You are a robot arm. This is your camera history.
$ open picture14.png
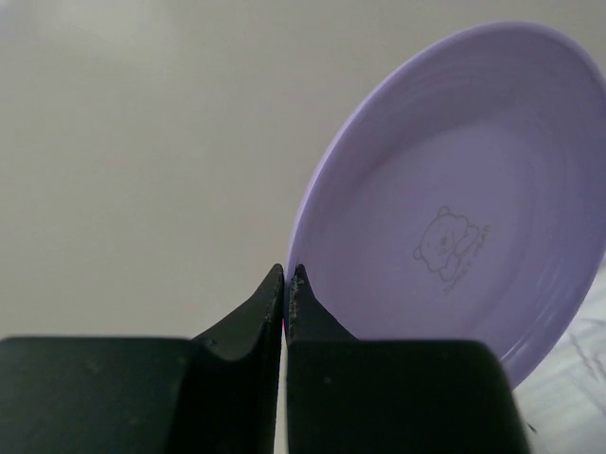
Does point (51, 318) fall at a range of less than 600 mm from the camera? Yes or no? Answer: yes
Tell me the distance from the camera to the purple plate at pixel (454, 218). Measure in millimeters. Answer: It's about 175 mm away.
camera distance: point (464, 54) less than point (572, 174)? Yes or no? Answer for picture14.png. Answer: yes
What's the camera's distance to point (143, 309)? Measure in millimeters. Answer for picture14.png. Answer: Looks like 354 mm.
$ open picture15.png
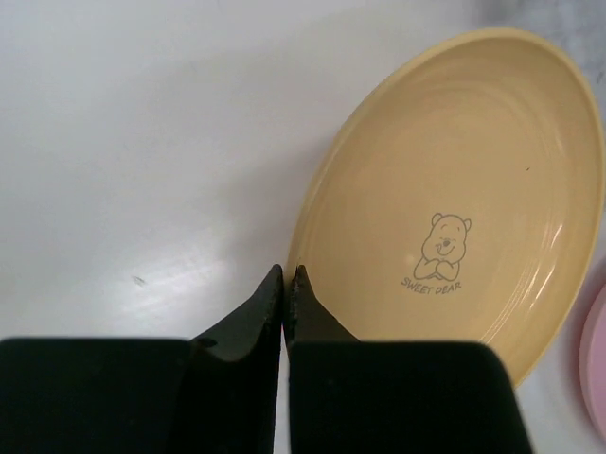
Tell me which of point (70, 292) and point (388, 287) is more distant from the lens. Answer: Point (70, 292), I'd say.
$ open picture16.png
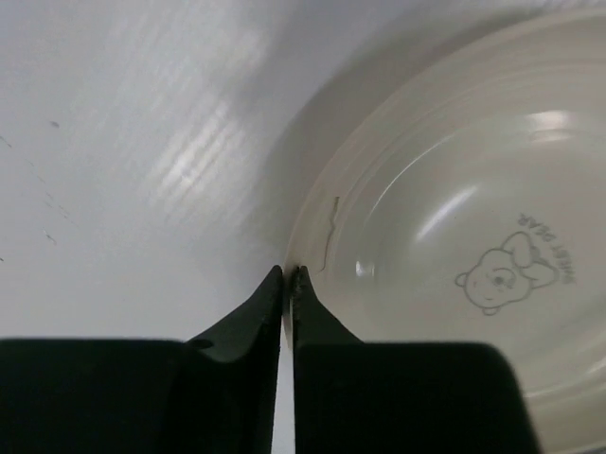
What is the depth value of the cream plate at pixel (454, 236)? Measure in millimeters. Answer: Around 150 mm.
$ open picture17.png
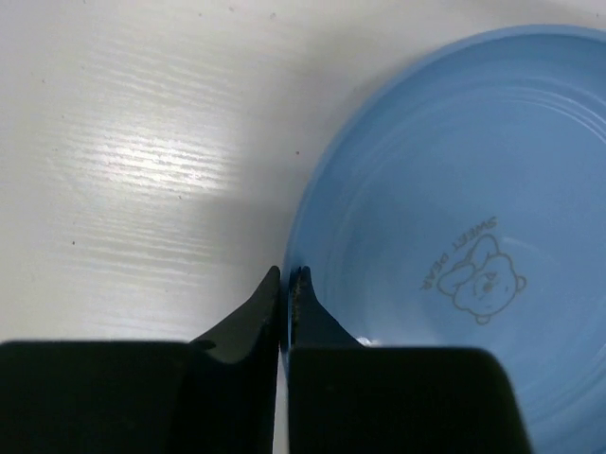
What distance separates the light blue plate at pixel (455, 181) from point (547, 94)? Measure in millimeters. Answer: Around 48 mm, point to point.
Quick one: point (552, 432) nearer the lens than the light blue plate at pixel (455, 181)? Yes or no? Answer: no
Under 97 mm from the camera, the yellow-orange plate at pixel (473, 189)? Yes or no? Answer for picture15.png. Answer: no
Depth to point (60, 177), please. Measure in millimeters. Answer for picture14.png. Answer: Roughly 295 mm from the viewpoint.
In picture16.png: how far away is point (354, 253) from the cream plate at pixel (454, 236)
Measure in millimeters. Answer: It's about 41 mm.
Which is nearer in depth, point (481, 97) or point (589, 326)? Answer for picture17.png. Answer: It's point (481, 97).
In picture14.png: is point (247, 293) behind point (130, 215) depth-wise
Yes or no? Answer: yes
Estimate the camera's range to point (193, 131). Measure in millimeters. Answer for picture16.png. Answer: Point (193, 131) sits about 137 mm away.
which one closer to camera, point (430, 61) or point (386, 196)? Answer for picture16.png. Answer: It's point (430, 61).
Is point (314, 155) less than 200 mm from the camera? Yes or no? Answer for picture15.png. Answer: no
